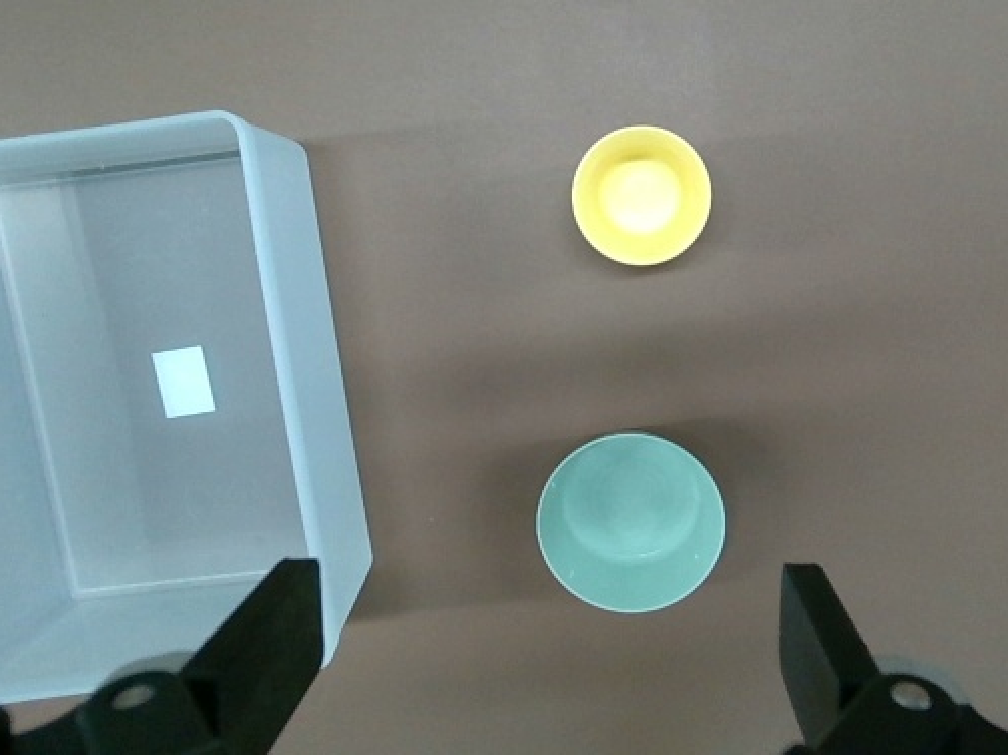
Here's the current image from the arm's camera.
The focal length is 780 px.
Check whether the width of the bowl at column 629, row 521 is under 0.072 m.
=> nope
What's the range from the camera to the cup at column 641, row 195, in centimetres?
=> 50.4 cm
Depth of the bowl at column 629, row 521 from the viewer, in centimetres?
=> 54.6 cm
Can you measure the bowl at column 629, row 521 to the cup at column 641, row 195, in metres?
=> 0.227 m
